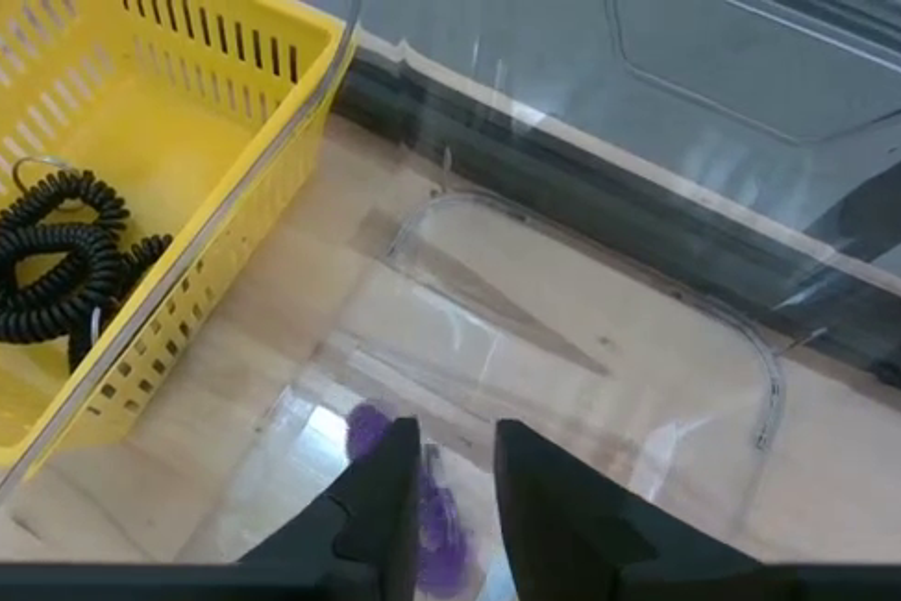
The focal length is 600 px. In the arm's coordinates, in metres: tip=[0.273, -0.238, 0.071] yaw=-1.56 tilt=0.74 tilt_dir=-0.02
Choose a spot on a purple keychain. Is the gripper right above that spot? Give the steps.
Purple keychain: at (435, 527)
Going straight down, the gripper lands at: (429, 495)
Error right in the picture ≈ 0.001 m
Error up in the picture ≈ -0.010 m
Picture right, in the arm's axes = (cos(yaw), sin(yaw)) = (cos(-1.56), sin(-1.56)) = (0.011, -1.000)
Picture up, in the arm's axes = (-sin(yaw), cos(yaw)) = (1.000, 0.011)
Move = error right × picture right + error up × picture up = 0.001 × (0.011, -1.000) + (-0.010) × (1.000, 0.011) = (-0.010, -0.001) m
Target = tip + move = (0.273, -0.238) + (-0.010, -0.001) = (0.263, -0.239) m
Length of the move = √((-0.010)² + (-0.001)²) = 0.010 m
Lined up (within 0.02 m)? 0.010 < 0.02, so yes
